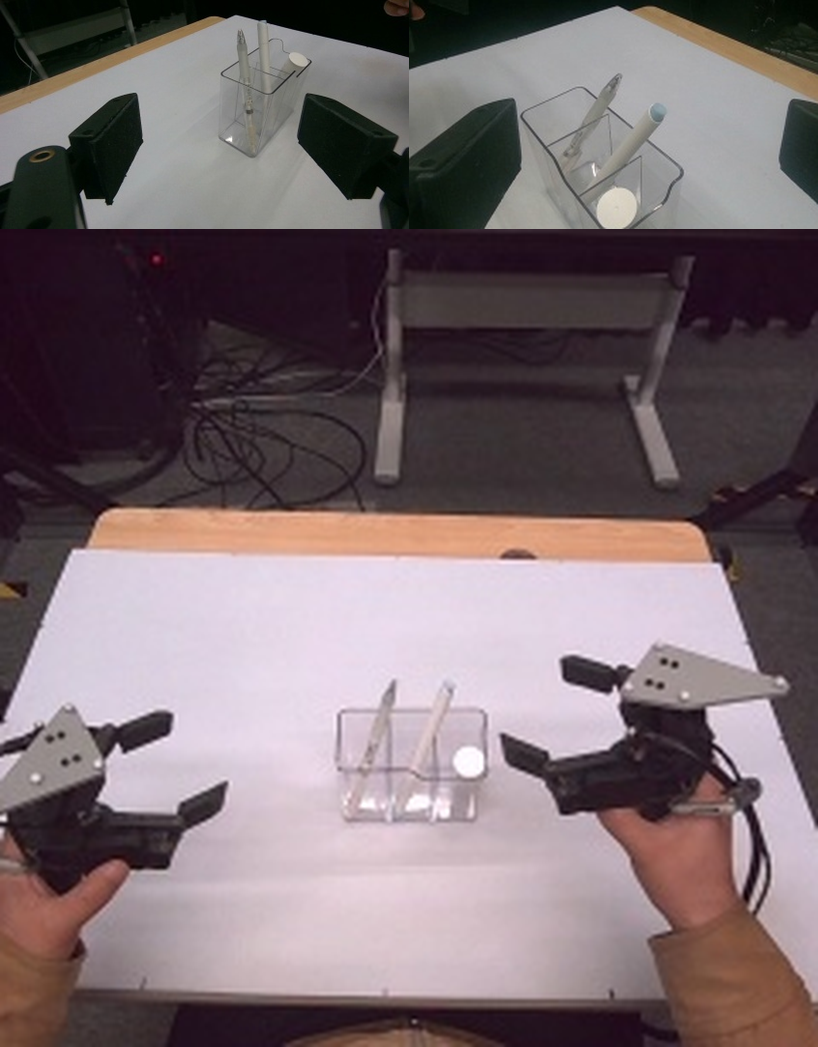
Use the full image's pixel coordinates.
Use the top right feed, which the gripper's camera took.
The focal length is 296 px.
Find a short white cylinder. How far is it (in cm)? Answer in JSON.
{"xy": [616, 209], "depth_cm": 18.5}
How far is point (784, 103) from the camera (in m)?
0.394
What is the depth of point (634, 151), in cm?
21.1
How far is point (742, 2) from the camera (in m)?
1.693
